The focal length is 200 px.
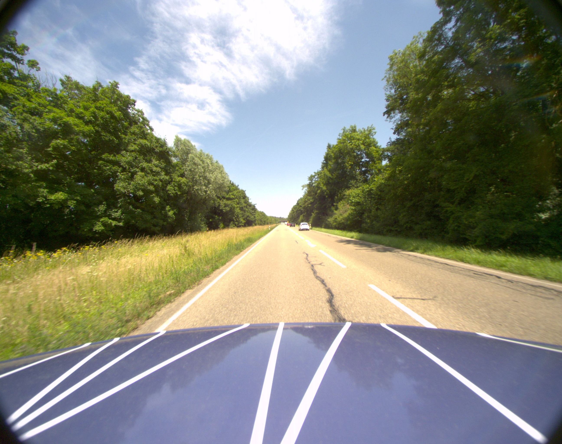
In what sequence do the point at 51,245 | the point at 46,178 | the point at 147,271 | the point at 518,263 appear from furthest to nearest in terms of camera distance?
the point at 51,245 → the point at 46,178 → the point at 518,263 → the point at 147,271

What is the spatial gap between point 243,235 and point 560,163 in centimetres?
2340

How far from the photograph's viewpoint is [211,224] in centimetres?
5430

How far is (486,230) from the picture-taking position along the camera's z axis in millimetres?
8361

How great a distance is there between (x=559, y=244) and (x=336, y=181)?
97.0 feet

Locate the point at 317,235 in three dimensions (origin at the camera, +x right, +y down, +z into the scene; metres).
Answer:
(4.20, 1.29, 23.42)

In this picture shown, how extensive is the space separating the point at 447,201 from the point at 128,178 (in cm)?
2324

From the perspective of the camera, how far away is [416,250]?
365 inches

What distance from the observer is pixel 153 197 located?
61.5 ft

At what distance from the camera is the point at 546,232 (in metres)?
7.94

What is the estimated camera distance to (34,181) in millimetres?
11825

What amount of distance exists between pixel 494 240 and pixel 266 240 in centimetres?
1466

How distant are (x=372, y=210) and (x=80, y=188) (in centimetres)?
2637

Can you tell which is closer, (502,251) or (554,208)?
(502,251)

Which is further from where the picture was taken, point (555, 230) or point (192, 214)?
point (192, 214)

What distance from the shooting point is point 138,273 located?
215 inches

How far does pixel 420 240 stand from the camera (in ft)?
46.7

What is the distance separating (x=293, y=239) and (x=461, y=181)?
12.4m

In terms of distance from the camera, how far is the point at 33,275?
771cm

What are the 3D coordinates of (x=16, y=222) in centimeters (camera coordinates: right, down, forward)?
(-2179, -13, 1619)

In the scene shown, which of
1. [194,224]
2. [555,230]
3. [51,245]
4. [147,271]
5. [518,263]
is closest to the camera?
[147,271]

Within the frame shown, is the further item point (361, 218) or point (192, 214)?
point (192, 214)

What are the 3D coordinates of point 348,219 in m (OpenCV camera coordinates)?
(9.21, -0.66, 27.51)
